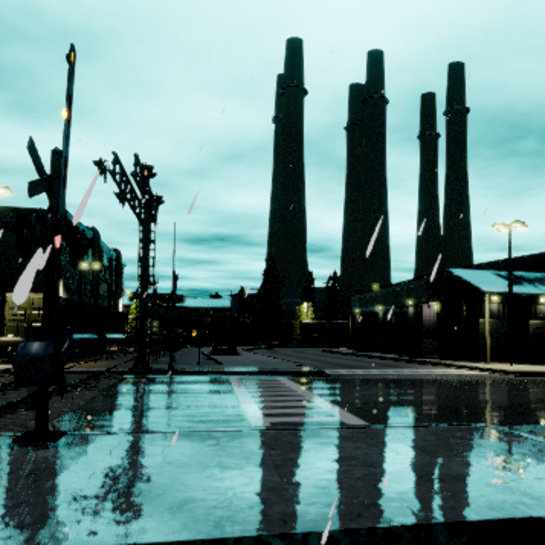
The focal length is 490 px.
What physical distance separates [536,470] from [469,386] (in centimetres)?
1525

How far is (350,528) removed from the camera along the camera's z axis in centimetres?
453

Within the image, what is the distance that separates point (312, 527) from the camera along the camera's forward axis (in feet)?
15.0

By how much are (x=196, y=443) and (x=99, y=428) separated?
381cm

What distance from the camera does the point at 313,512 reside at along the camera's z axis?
4992 mm

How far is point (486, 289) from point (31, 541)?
3676 cm

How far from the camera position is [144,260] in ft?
85.9

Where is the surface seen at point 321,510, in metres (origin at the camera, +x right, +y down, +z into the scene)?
(0.53, 2.56, 5.03)

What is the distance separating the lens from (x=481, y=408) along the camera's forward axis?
46.8ft

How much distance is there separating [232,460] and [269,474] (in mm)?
922

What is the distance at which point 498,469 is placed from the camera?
6.55m

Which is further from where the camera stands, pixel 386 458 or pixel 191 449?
pixel 191 449

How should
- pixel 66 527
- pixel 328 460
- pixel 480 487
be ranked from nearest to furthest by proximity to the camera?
pixel 66 527 → pixel 480 487 → pixel 328 460

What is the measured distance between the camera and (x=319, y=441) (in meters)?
8.39

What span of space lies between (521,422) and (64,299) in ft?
95.5

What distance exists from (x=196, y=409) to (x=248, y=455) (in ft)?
22.0

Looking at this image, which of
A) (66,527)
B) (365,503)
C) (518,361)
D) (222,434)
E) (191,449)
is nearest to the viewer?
(66,527)

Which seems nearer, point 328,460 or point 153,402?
point 328,460

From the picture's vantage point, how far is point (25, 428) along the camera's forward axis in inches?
423

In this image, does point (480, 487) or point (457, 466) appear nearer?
point (480, 487)

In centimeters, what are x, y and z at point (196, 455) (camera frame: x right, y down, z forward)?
(-115, 285, 746)

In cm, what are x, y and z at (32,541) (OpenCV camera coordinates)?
(-211, 241, 439)

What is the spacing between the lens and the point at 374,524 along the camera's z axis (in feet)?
15.2
